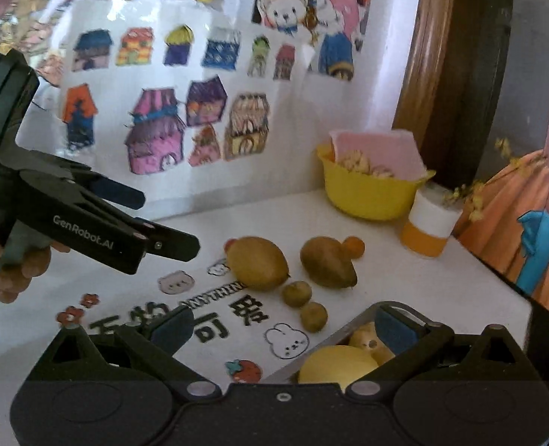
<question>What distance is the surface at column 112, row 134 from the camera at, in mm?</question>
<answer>285 mm.</answer>
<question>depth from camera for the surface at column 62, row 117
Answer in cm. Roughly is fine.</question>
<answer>24 cm.</answer>
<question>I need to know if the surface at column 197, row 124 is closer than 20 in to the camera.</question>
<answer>Yes.</answer>
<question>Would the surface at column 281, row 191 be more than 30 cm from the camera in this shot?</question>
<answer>Yes.</answer>
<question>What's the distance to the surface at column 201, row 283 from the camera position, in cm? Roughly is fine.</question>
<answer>29 cm.</answer>
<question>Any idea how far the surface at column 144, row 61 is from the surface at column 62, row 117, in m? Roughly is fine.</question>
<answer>0.11 m.</answer>
